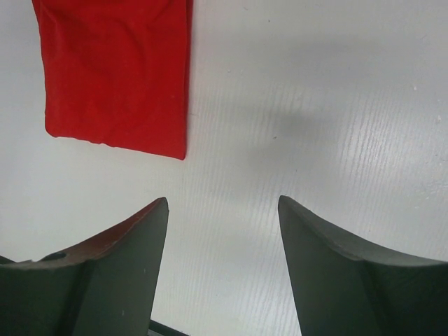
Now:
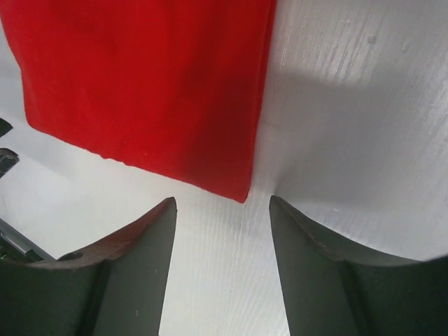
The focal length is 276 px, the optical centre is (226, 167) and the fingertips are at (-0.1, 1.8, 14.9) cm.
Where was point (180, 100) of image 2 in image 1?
[147, 100]
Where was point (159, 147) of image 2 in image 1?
[134, 130]
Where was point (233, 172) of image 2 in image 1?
[176, 139]
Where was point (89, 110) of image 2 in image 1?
[93, 114]
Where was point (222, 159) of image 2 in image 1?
[169, 132]
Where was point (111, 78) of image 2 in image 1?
[109, 93]
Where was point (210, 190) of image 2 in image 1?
[163, 154]
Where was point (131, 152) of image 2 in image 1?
[117, 136]
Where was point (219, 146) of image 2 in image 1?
[167, 124]
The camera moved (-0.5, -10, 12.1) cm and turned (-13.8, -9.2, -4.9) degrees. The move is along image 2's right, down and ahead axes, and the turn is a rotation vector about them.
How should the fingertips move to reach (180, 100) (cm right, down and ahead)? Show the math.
Match in image 1: (147, 100)
Lens distortion: small
With the camera's turn undone = (147, 100) rotated by (13.8, 9.2, 4.9) degrees = (197, 22)
Disparity in y = 22 − 100 = -78 px
Pixels from centre = 22 − 167 = -145 px
Depth = (focal length × move down − pixels from centre × move ahead) ÷ disparity = (276 × (-10) − (-145) × 12.1) ÷ (-78) = (-2760 − (-1754.5)) ÷ (-78) = -1005.5 ÷ (-78) = 12.9 cm
Right of the camera = (x − centre x) × depth ÷ focal length = (180 − 226) × 12.9 ÷ 276 = -2.1 cm
Down from the camera = (y − centre y) × depth ÷ focal length = (100 − 167) × 12.9 ÷ 276 = -3.1 cm
From the fingertips = (right, down, depth) − fingertips = (-2.1, -3.1, 12.9) − (-0.1, 1.8, 14.9) = (-2.0, -4.9, -2.0) cm
Between the fingers? no
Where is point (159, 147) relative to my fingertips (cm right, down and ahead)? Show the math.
Match in image 1: (134, 130)
Lens distortion: small
With the camera's turn undone = (134, 130) rotated by (13.8, 9.2, 4.9) degrees = (183, 55)
Disparity in y = 55 − 147 = -92 px
Pixels from centre = 55 − 167 = -112 px
Depth = (focal length × move down − pixels from centre × move ahead) ÷ disparity = (276 × (-10) − (-112) × 12.1) ÷ (-92) = (-2760 − (-1355.2)) ÷ (-92) = -1404.8 ÷ (-92) = 15.3 cm
Right of the camera = (x − centre x) × depth ÷ focal length = (159 − 226) × 15.3 ÷ 276 = -3.7 cm
Down from the camera = (y − centre y) × depth ÷ focal length = (147 − 167) × 15.3 ÷ 276 = -1.1 cm
From the fingertips = (right, down, depth) − fingertips = (-3.7, -1.1, 15.3) − (-0.1, 1.8, 14.9) = (-3.6, -2.9, 0.4) cm
Between the fingers? no
